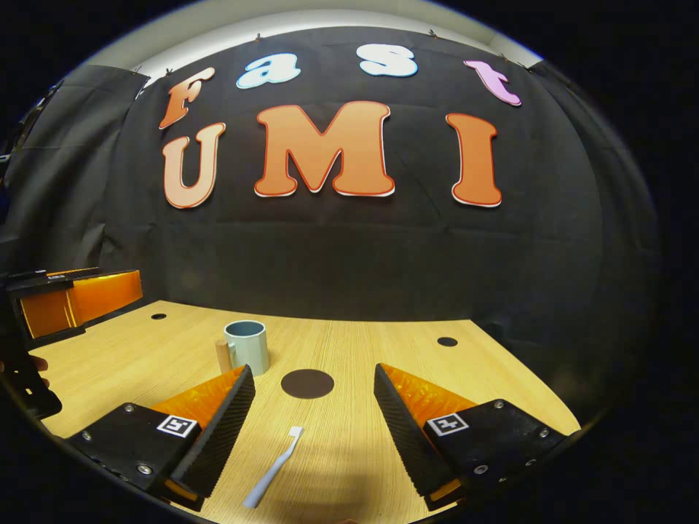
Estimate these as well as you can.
camera to point x=202, y=291 longer than camera to the desktop seen at x=353, y=349?
A. Yes B. No
A

Camera-to-cup seen at x=246, y=347 range?
A. 22.1 inches B. 11.9 inches
B

Tell me the distance from the camera to the dark round coaster seen at x=307, y=383.
A. 12.6 inches B. 8.0 inches C. 19.9 inches D. 5.1 inches
A

Can you tell me whether point x=141, y=142 or point x=259, y=382 is closer to the camera?
A. point x=141, y=142 B. point x=259, y=382
B

